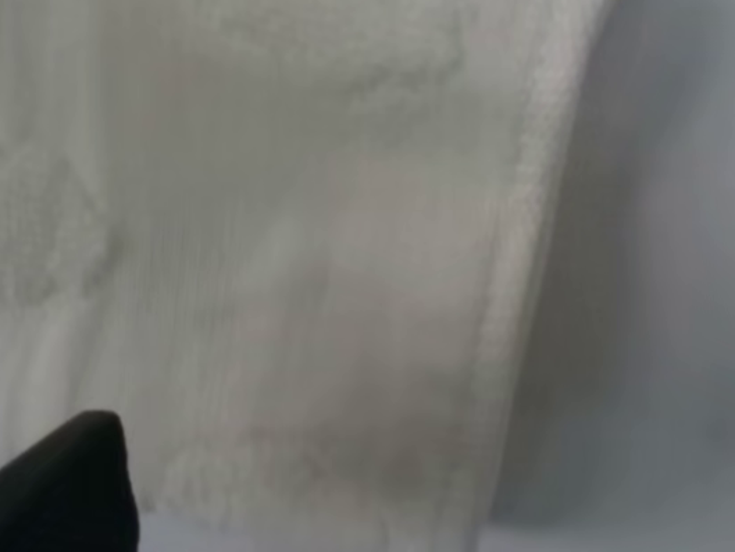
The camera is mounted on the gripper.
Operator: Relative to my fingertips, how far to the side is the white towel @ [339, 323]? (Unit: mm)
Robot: Left: 17 mm
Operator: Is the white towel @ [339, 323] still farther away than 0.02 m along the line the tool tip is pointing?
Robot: Yep
